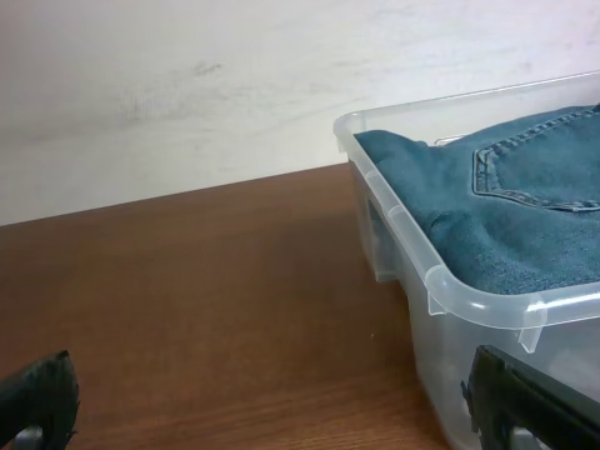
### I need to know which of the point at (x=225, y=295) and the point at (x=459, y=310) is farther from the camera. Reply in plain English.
When the point at (x=225, y=295) and the point at (x=459, y=310) are compared by camera distance, the farther is the point at (x=225, y=295).

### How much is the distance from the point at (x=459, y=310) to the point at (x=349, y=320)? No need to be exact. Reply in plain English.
Measured in 3D, the distance from the point at (x=459, y=310) to the point at (x=349, y=320) is 7 inches.

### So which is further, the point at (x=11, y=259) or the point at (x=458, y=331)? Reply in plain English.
Of the point at (x=11, y=259) and the point at (x=458, y=331), the camera is farther from the point at (x=11, y=259).

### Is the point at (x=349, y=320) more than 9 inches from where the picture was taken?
yep

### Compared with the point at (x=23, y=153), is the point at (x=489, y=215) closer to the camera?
yep

